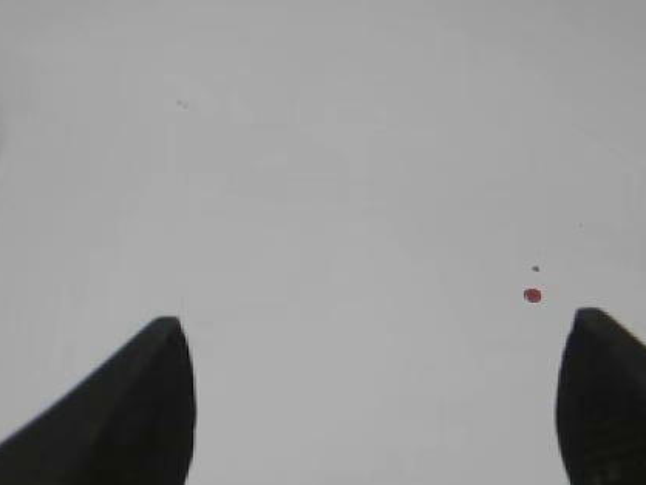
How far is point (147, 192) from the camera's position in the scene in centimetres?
42.7

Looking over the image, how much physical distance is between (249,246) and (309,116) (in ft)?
0.340

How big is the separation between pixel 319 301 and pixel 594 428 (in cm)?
28.5

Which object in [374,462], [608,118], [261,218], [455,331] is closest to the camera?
[374,462]

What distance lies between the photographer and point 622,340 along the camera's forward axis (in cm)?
10.5

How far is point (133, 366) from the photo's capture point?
10.2 centimetres

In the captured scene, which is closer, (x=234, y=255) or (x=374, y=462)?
(x=374, y=462)

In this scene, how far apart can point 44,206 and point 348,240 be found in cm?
16.3

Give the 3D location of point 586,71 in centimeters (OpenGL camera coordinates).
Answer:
(17.8, 11.6, -49.9)

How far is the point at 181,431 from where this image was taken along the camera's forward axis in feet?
0.379

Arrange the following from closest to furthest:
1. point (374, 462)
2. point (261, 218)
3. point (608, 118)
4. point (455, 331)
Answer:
point (374, 462) < point (455, 331) < point (261, 218) < point (608, 118)

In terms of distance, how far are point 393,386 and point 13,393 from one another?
0.561 feet

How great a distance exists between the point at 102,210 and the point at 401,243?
16.1cm

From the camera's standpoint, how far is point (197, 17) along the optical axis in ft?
1.703

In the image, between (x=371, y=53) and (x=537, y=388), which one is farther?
(x=371, y=53)

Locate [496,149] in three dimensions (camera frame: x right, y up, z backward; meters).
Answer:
(0.106, 0.057, -0.454)

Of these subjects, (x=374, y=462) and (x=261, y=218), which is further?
(x=261, y=218)

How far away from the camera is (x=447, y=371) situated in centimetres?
36.6

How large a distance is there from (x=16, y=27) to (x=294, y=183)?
0.723ft

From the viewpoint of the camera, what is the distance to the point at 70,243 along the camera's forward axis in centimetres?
40.6

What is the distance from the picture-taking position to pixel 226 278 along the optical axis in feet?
1.297

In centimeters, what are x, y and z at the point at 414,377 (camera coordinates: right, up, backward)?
(4.4, -6.5, -36.4)

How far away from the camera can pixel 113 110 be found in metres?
0.464
